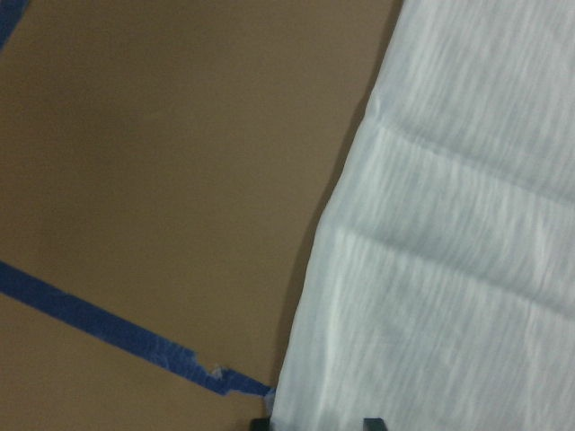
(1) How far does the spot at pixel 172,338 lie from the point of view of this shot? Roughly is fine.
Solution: 16 cm
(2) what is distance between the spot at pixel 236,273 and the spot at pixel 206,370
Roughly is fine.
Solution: 4 cm
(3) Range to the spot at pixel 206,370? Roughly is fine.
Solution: 16 cm
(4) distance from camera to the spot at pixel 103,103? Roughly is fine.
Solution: 16 cm
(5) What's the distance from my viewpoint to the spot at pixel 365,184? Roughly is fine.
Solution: 16 cm
